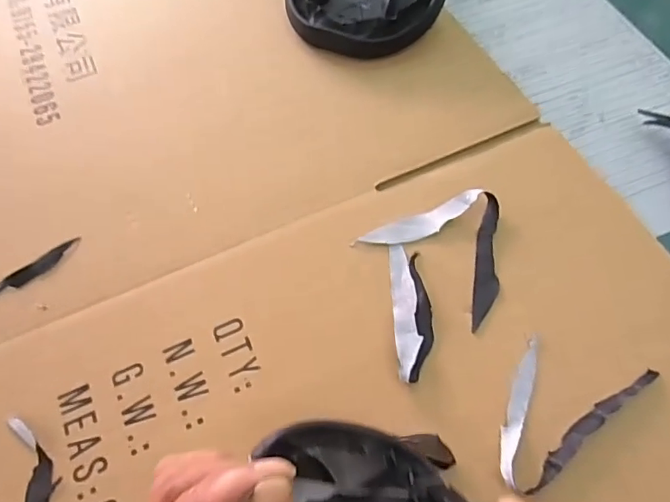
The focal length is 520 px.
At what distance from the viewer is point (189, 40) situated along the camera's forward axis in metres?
0.46

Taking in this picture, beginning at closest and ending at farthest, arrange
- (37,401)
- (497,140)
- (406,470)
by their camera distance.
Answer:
(406,470), (37,401), (497,140)

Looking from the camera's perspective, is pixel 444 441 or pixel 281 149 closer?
pixel 444 441

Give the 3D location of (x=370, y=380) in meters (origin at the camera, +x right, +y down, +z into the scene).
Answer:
(0.021, 0.079, 0.329)

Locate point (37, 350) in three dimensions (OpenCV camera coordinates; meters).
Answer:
(-0.196, 0.066, 0.333)

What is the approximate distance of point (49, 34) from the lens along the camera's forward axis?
46.0cm

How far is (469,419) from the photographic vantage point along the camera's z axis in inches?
12.55

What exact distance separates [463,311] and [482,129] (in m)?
0.15

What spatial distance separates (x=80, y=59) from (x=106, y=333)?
0.27 m

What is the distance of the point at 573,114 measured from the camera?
1.440 ft

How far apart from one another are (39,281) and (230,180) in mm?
153

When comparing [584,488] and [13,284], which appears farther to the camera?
[13,284]

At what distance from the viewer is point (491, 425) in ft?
1.04

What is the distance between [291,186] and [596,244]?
0.22 m

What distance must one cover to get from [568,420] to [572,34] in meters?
0.35

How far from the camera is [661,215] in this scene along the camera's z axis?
404 millimetres

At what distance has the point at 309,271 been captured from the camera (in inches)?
14.14

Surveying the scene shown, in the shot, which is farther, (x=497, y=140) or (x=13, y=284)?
(x=497, y=140)

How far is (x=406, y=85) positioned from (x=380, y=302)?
0.19 metres

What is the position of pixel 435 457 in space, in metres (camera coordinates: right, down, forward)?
(0.055, 0.115, 0.304)

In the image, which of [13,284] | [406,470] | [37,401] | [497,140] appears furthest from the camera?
[497,140]

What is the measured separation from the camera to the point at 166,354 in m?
0.33

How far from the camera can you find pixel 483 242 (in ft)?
1.21
